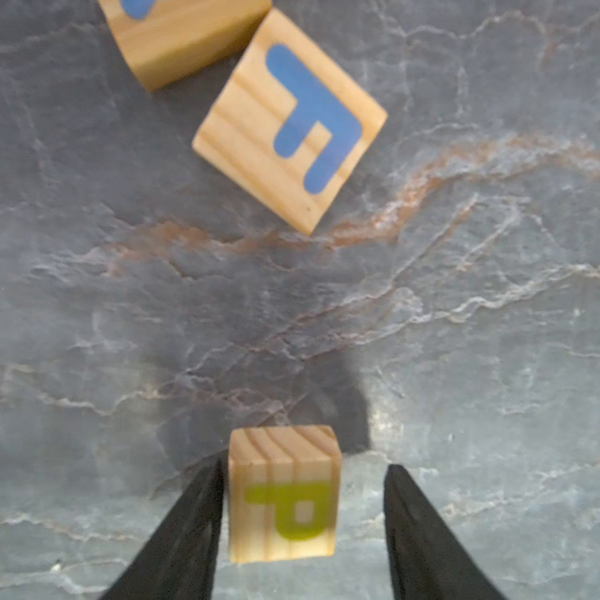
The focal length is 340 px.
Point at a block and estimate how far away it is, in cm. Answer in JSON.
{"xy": [291, 126], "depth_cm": 6.9}
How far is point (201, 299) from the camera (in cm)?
8.9
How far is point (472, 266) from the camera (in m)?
0.097
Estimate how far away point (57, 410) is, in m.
0.090
